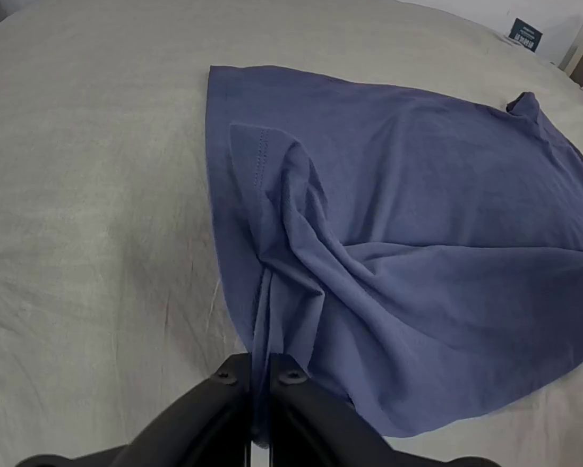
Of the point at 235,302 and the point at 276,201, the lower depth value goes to the point at 235,302.
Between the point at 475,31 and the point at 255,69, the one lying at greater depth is the point at 475,31.
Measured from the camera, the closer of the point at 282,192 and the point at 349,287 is the point at 349,287.
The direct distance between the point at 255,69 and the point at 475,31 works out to 0.837 m.
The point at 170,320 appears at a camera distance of 0.171 m.
